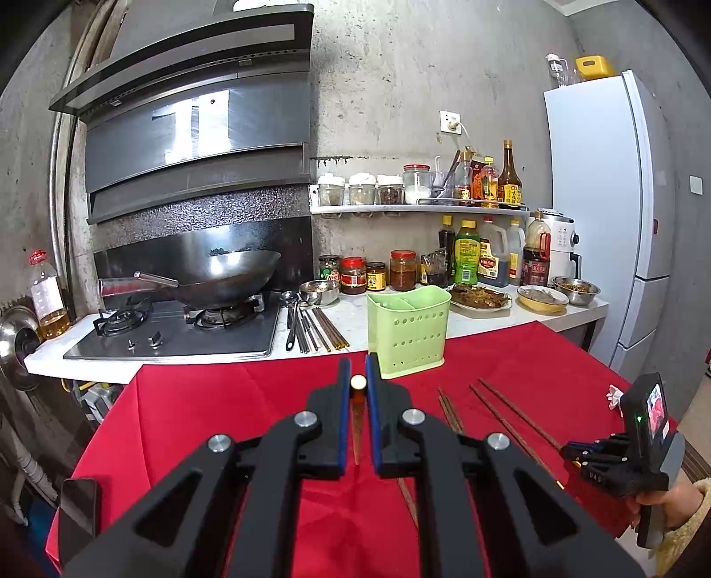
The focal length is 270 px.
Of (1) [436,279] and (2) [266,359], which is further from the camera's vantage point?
(1) [436,279]

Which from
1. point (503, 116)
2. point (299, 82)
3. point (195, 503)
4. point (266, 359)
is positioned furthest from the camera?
point (503, 116)

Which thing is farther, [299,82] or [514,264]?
[514,264]

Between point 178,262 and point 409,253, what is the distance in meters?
0.811

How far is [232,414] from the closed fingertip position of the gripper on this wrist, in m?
0.341

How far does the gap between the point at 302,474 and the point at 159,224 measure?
1.034m

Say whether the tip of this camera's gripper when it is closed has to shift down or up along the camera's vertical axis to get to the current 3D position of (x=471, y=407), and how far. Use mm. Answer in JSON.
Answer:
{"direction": "down", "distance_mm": 133}

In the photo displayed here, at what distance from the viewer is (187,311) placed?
2.119 ft

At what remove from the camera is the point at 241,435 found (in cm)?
33.2

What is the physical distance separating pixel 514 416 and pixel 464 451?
37.6 cm

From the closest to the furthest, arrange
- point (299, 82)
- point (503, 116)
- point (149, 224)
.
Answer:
point (299, 82)
point (149, 224)
point (503, 116)

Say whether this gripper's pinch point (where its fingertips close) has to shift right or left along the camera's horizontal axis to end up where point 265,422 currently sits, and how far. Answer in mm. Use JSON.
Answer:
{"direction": "left", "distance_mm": 131}

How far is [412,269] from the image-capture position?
908mm

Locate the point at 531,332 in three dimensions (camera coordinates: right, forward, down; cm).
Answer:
(44.0, 57.6, 8.2)

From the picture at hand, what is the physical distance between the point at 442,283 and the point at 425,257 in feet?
0.365

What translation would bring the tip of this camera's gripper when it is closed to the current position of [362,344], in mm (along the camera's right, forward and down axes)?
(17, 462, 64)

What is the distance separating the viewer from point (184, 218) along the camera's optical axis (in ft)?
2.576

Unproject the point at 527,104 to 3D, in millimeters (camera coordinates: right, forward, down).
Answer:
(787, 819, -887)

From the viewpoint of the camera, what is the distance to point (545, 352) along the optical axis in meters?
0.490

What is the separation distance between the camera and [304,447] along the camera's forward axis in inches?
2.61

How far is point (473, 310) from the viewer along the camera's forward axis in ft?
2.412

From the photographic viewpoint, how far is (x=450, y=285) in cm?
97.2

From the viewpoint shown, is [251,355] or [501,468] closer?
[501,468]

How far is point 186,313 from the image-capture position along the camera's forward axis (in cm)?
64.4

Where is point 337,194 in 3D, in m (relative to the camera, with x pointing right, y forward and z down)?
(-0.051, 0.779, -0.316)

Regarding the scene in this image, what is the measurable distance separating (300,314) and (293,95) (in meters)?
0.684

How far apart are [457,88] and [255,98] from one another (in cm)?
74.4
